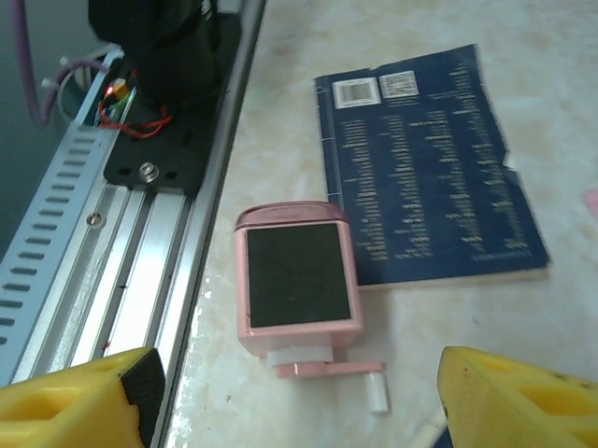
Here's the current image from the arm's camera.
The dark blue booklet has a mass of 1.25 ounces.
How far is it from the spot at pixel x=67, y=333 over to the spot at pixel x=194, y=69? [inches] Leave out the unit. 7.7
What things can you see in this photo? There is a pink pencil sharpener-like gadget with a crank, a dark blue booklet, a metal rail with black machinery and wires, and two yellow gripper fingers.
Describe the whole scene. A pink gadget with a dark front panel and a small crank sits on a pale, mottled surface, with a worn dark blue booklet behind it. Metal rails and black equipment with wires run along the left side. Yellow gripper fingers show at the bottom corners.
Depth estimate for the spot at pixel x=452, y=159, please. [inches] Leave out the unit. 10.2
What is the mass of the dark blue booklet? 1.25 ounces
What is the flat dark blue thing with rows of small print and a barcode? It looks like a booklet or notebook lying with its printed cover facing up.
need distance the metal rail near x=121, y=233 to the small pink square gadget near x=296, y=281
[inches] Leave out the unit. 6.1
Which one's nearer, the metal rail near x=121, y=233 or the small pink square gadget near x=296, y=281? small pink square gadget
